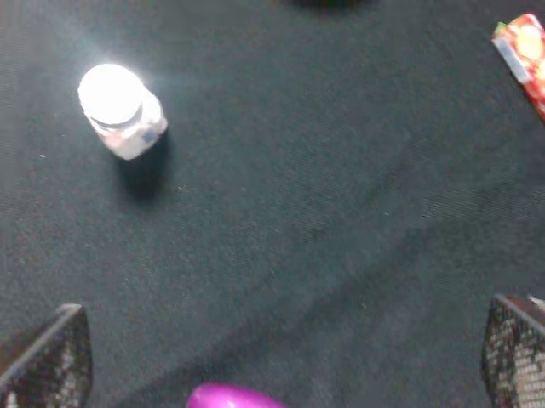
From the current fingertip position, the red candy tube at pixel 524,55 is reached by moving 19 centimetres to the right, 3 centimetres up and 30 centimetres forward.
